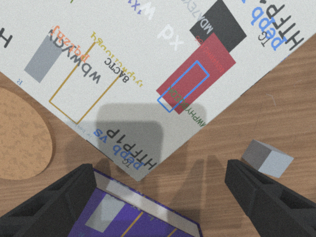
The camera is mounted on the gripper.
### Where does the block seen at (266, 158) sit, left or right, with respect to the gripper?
Right

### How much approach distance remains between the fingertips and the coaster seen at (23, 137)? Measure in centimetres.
~3 centimetres

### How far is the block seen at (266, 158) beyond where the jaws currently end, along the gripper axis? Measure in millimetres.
~10 millimetres

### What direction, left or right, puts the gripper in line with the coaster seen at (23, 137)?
Left

